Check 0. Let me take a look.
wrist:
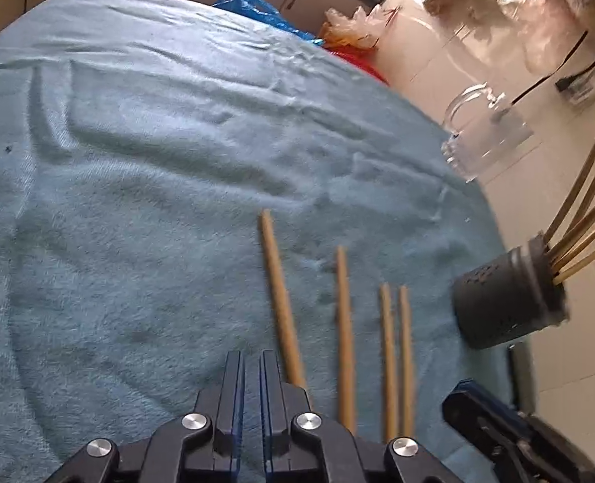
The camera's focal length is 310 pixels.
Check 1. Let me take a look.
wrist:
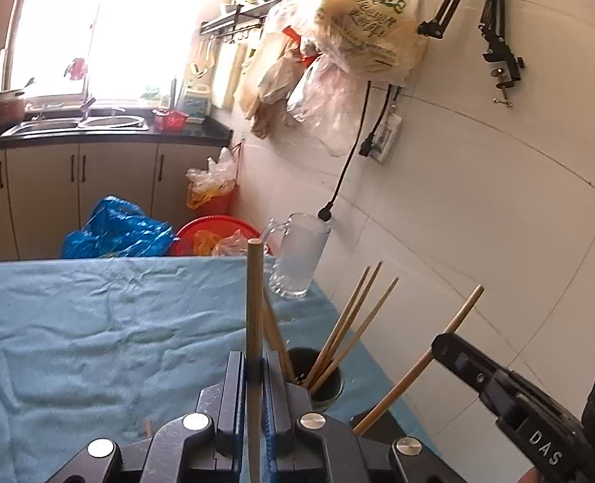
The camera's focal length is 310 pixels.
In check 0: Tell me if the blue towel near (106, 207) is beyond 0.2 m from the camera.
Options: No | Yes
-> No
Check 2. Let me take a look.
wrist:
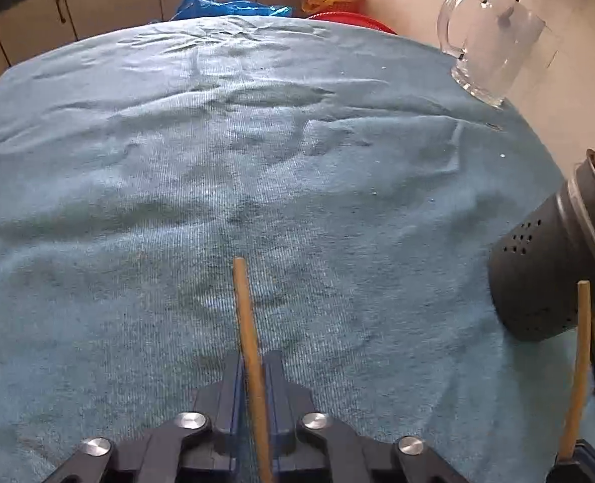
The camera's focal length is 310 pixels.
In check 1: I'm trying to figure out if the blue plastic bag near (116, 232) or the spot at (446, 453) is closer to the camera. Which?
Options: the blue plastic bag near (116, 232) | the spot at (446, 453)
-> the spot at (446, 453)
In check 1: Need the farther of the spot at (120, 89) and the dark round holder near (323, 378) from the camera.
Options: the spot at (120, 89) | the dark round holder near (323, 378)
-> the spot at (120, 89)
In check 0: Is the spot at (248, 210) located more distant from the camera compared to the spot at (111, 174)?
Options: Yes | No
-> Yes
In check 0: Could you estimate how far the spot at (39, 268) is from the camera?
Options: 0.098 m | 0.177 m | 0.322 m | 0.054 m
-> 0.098 m
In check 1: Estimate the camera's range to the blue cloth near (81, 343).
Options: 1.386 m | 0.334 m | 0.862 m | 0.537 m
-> 0.334 m
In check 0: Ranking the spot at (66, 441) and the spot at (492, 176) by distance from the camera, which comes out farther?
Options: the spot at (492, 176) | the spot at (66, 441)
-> the spot at (492, 176)
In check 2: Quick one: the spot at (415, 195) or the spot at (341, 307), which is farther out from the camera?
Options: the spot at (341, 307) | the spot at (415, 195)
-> the spot at (415, 195)
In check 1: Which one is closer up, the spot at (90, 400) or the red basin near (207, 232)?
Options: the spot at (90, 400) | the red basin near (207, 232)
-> the spot at (90, 400)
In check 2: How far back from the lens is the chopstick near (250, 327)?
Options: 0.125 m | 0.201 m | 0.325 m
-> 0.125 m
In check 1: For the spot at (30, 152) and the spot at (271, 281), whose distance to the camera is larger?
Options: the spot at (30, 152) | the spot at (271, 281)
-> the spot at (30, 152)
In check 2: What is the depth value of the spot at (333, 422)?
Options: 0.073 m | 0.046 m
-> 0.073 m
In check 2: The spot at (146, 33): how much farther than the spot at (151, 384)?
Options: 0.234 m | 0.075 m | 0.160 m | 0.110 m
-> 0.160 m
